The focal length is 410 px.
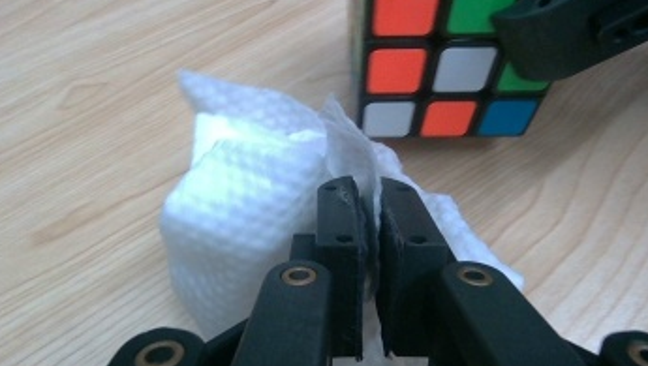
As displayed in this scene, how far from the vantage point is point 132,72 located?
180 mm

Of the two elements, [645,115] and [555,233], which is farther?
[645,115]

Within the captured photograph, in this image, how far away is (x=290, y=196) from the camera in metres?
0.09

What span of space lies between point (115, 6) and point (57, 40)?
0.03 meters

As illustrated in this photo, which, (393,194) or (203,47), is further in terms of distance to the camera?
(203,47)

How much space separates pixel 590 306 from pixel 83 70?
0.22m

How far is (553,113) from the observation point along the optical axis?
0.17 m

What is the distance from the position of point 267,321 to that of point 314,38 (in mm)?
161

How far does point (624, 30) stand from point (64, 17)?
0.23 metres

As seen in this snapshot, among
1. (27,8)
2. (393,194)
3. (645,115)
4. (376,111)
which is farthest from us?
(27,8)

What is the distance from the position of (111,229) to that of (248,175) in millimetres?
74

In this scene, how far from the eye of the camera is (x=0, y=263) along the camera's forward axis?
13.0 centimetres

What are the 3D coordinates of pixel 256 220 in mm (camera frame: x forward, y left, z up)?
(87, 15, -8)

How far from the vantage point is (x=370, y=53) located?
10.9 cm

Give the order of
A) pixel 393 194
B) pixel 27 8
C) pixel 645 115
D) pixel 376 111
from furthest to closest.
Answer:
pixel 27 8, pixel 645 115, pixel 376 111, pixel 393 194

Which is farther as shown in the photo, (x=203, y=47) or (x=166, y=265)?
(x=203, y=47)

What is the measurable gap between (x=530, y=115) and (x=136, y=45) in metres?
0.17

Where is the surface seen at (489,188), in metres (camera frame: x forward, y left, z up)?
(0.146, -0.059, -0.002)

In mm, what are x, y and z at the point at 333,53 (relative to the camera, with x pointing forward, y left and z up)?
(187, -4, 59)

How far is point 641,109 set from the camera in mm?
167

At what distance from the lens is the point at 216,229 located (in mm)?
88

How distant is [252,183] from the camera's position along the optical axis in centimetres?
8.9

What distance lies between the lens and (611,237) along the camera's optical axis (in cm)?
13.5
